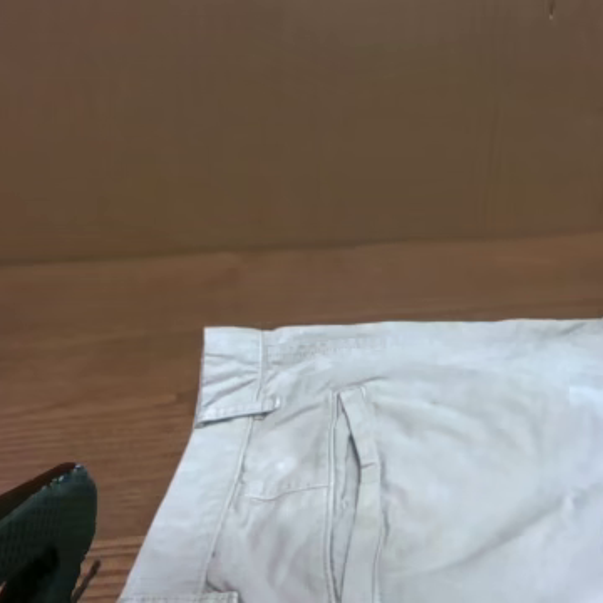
the cloth @ (412, 454) offset left or right ... right: 1.3 inches
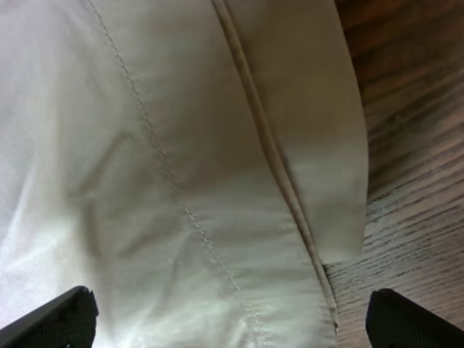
the cloth @ (137, 139) offset left or right ... left: 1.1 inches
